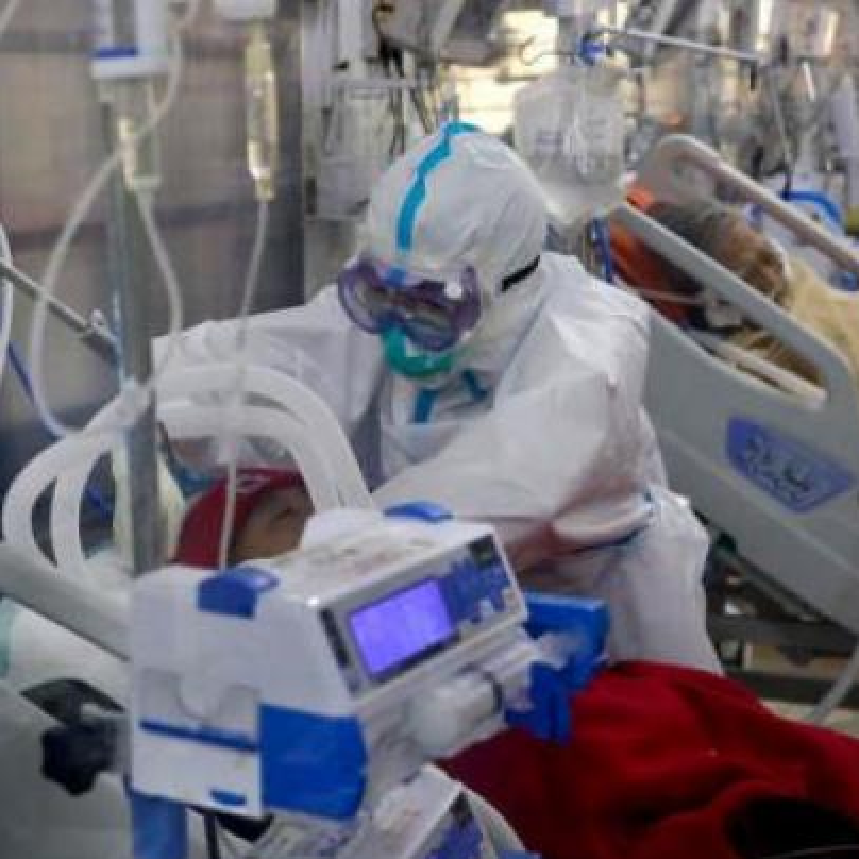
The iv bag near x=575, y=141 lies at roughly 340 centimeters from the camera.
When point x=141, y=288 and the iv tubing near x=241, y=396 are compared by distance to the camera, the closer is point x=141, y=288.
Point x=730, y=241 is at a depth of 404 centimeters.
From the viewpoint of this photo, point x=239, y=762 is 159 centimeters away.
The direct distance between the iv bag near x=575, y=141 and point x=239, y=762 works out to 197 centimeters.
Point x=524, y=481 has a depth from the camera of 268 centimeters.
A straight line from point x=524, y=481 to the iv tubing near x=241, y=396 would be 64 centimeters long.
